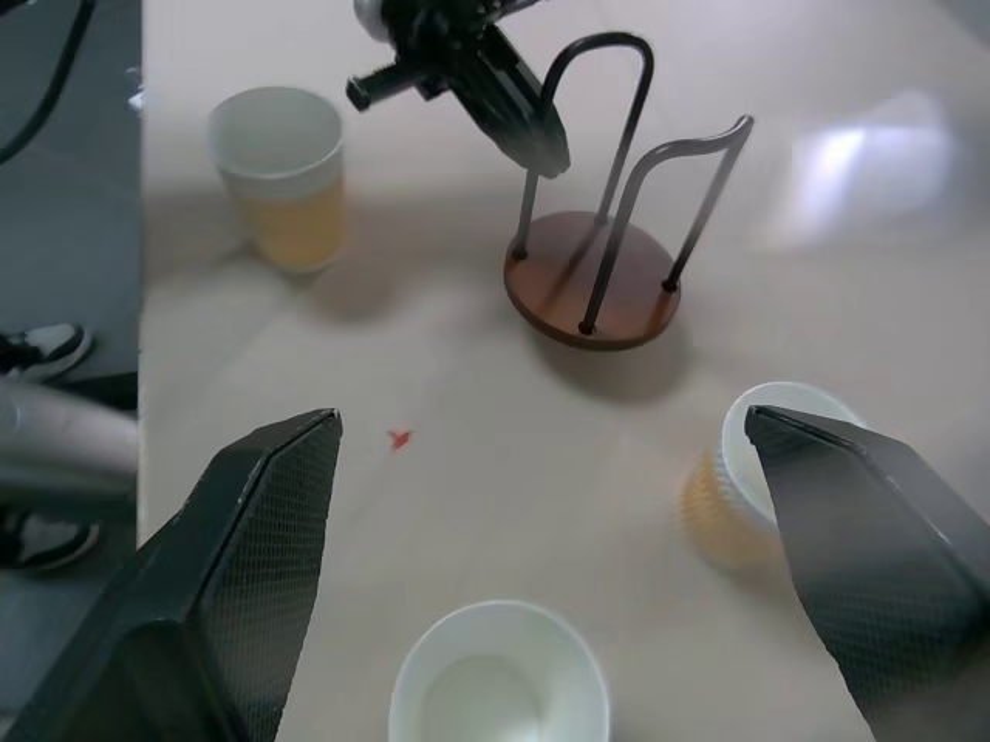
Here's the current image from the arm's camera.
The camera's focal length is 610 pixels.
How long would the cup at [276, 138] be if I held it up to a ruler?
0.10 m
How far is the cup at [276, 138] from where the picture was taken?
0.35 m
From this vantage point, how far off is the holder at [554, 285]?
0.39 m
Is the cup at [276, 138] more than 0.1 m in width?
nope
